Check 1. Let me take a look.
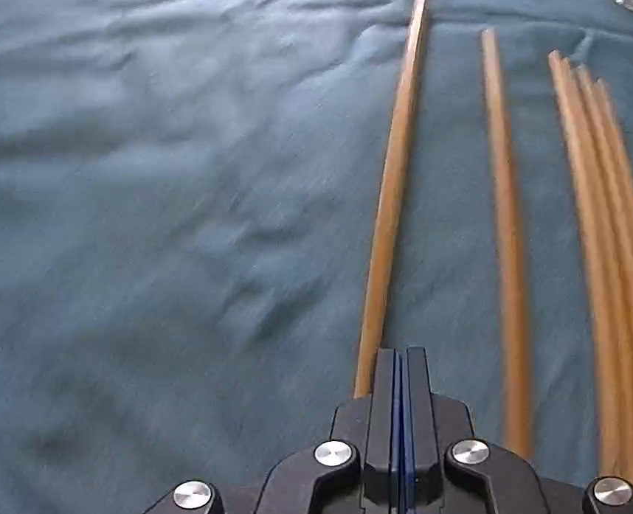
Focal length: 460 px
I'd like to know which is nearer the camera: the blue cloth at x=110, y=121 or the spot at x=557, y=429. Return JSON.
{"result": "spot at x=557, y=429"}
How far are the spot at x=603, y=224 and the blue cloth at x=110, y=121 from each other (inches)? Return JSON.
{"result_in": 8.3}
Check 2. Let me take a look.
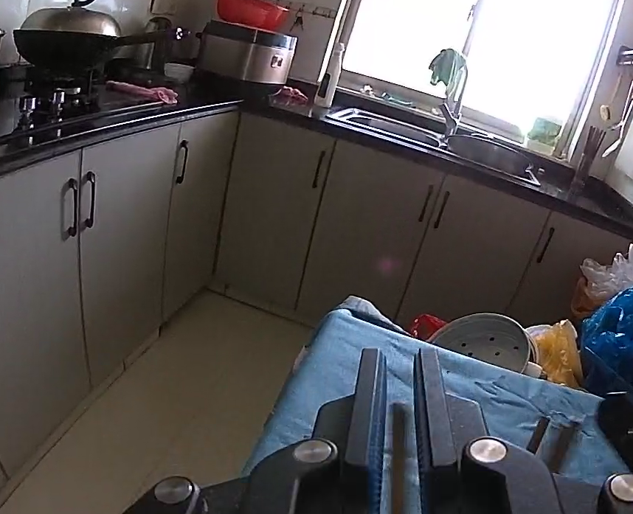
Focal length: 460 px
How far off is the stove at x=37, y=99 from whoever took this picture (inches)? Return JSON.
{"result_in": 33.1}
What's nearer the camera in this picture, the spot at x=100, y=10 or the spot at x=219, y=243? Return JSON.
{"result": "spot at x=100, y=10"}
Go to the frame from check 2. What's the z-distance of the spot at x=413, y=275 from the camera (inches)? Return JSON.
{"result_in": 61.1}
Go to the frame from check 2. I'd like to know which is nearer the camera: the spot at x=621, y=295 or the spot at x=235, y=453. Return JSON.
{"result": "spot at x=621, y=295"}
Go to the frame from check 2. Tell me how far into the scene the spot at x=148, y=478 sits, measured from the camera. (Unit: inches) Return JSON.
{"result_in": 40.0}
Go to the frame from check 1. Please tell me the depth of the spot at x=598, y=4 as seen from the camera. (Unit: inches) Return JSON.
{"result_in": 10.7}
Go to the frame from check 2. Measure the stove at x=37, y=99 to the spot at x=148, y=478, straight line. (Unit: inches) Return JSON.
{"result_in": 36.9}
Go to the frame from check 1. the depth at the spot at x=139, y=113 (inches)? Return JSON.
{"result_in": 7.0}
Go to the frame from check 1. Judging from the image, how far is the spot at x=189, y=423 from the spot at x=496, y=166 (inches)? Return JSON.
{"result_in": 5.8}
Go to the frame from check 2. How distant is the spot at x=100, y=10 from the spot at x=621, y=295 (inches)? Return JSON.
{"result_in": 70.4}
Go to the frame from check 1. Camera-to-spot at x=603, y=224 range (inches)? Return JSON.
{"result_in": 6.2}
